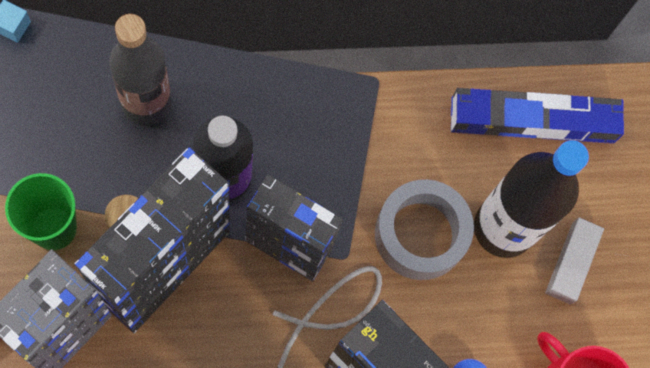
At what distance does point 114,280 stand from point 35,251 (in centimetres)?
26.6

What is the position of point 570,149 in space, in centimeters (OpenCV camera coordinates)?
(23.4, -3.3, 115.0)

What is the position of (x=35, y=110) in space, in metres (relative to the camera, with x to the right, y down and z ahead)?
(-0.344, -0.088, 1.432)

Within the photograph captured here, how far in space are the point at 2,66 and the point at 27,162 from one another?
0.12 meters

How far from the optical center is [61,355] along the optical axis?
51.45 inches

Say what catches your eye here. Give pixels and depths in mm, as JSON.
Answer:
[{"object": "bottle", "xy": [227, 152], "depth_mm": 1275}]

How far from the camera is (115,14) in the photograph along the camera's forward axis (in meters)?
2.06

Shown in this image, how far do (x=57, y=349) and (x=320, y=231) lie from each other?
30.5 cm

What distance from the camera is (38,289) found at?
47.51 inches

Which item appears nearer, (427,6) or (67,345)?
(67,345)

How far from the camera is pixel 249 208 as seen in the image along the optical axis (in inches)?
49.09

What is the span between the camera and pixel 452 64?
2300 millimetres

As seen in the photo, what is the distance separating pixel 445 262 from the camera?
137.3cm

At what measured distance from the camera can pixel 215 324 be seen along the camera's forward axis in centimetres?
138.4

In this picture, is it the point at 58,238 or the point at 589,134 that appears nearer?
the point at 58,238

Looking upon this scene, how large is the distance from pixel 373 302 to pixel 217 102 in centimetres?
30.5

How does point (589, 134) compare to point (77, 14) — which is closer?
point (589, 134)

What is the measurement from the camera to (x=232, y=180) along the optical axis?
1.33 m
